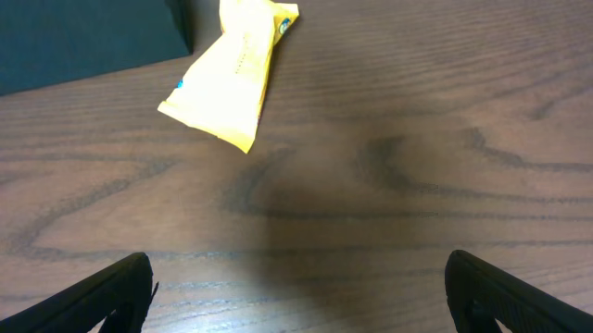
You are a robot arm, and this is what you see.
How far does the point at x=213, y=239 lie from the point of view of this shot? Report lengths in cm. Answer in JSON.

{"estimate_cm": 19}

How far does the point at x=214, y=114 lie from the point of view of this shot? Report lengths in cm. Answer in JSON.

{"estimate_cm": 20}

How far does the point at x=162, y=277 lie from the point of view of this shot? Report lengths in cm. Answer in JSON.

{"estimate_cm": 19}

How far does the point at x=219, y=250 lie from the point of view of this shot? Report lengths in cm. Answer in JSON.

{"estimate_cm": 19}

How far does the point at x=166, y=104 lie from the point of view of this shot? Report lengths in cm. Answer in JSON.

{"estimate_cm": 20}

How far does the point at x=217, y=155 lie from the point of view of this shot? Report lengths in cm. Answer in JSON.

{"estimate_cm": 21}

